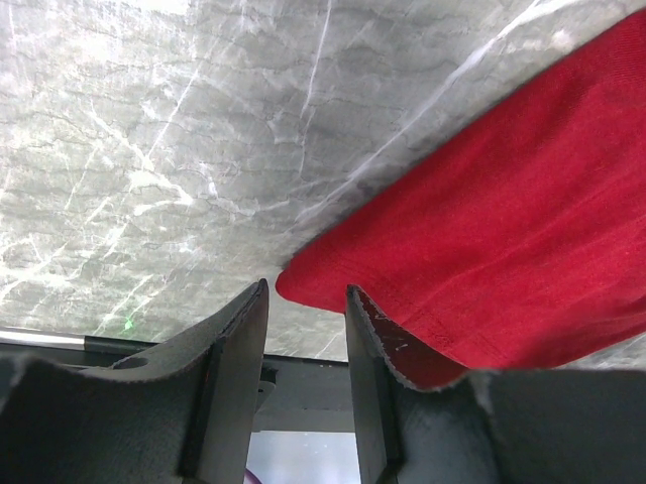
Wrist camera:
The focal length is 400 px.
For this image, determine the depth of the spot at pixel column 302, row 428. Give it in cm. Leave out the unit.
35.0
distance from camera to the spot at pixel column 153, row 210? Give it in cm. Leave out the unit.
15.7
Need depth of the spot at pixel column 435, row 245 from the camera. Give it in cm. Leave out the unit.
17.8
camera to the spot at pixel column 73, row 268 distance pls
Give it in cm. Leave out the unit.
17.9
